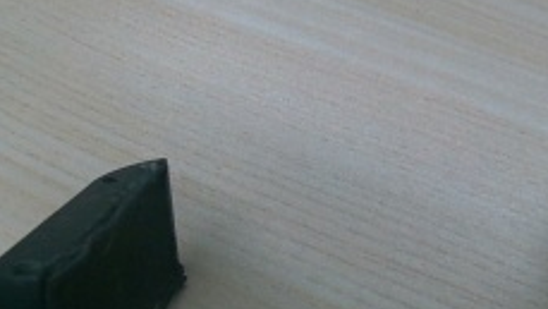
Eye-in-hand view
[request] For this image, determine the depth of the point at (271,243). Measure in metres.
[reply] Close to 0.104 m.
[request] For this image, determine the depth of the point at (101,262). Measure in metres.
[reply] Close to 0.068 m.
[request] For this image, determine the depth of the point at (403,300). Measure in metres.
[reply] Close to 0.095 m.
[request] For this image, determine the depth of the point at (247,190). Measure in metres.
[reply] Close to 0.110 m.
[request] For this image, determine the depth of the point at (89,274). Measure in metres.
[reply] Close to 0.066 m.
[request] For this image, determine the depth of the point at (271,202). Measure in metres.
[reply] Close to 0.108 m.
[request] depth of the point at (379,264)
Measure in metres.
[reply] Its depth is about 0.099 m.
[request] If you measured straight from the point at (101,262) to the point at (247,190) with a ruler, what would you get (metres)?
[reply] I get 0.045 m.
